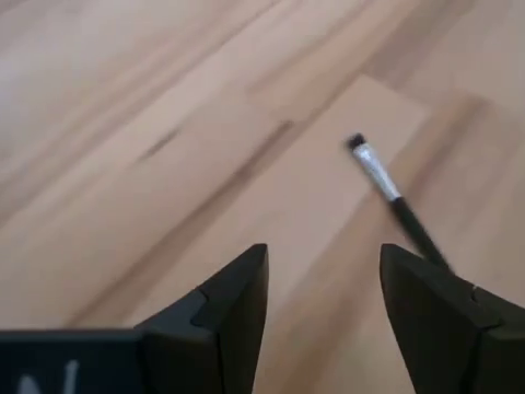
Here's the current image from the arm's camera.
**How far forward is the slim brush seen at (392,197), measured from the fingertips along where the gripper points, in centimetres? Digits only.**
5.5

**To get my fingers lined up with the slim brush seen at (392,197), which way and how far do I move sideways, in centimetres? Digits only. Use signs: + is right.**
3.4

